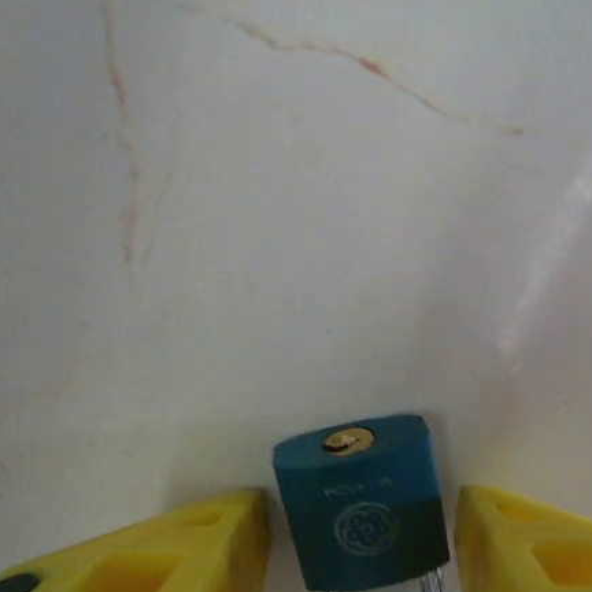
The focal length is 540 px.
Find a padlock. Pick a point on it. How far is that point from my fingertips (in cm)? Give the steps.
Where the fingertips would meet: at (357, 514), depth: about 9.4 cm
Padlock: at (358, 485), depth: about 8.1 cm
Forward = object depth - fingertip depth = 8.1 - 9.4 = -1.3 cm
Right of the fingertips: about 0.0 cm
Down from the fingertips: about -0.9 cm
Distance = sqrt(forward^2 + right^2 + down^2) = sqrt((-1.3)^2 + 0.0^2 + (-0.9)^2) = 1.6 cm
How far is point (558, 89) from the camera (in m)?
0.078
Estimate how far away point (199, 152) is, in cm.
7.5
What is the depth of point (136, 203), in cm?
7.6
